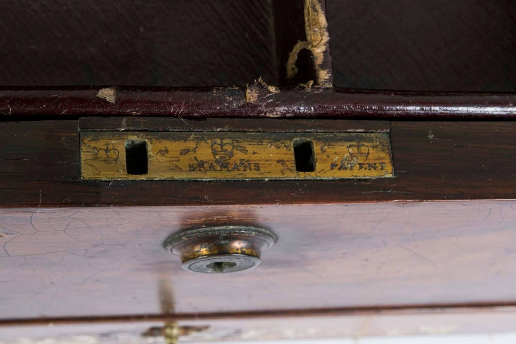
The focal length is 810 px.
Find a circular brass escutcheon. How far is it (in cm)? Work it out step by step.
Pixel: (219, 247)
Opposite edges: (166, 248), (275, 241)
Span in pixels = sqrt((275 - 166)^2 + (248 - 241)^2) = 109 px
Real span: about 2.4 cm
Distance from the camera = focal length * real span / span in pixels = 810 * 2.4 / 109 = 17.8 cm
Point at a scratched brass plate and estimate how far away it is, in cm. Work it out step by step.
Pixel: (238, 154)
Opposite edges: (80, 154), (390, 154)
Span in pixels = 390 - 80 = 310 px
Real span: about 6.1 cm
Distance from the camera = focal length * real span / span in pixels = 810 * 6.1 / 310 = 15.9 cm
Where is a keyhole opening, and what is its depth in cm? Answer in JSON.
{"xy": [220, 266], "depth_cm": 19.2}
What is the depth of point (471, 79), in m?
0.19
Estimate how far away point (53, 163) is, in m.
0.15
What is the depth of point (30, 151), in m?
0.15
